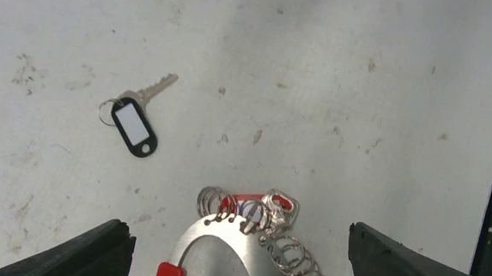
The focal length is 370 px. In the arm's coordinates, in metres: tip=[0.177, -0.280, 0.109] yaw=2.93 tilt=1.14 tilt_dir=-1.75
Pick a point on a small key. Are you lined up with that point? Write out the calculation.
Small key: pixel (130, 104)
Spot straight below the gripper: (257, 249)
Gap right in the image ≈ -0.093 m
Gap up in the image ≈ 0.105 m
Image right, in the arm's axes = (cos(yaw), sin(yaw)) = (cos(2.93), sin(2.93)) = (-0.978, 0.210)
Image up, in the arm's axes = (-sin(yaw), cos(yaw)) = (-0.210, -0.978)
Move = gap right × image right + gap up × image up = -0.093 × (-0.978, 0.210) + 0.105 × (-0.210, -0.978) = (0.069, -0.122) m
Target = tip + move = (0.177, -0.280) + (0.069, -0.122) = (0.246, -0.402) m
Length of the move = √(0.069² + (-0.122)²) = 0.140 m
Lined up (within 0.02 m)? 0.140 ≥ 0.02, so no
